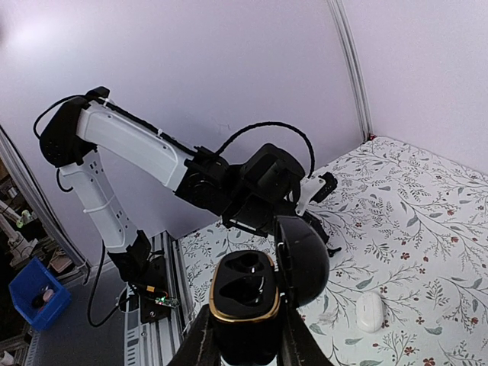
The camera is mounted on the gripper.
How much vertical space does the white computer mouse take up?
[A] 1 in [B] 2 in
A
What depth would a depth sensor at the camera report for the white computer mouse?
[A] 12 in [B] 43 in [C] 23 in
A
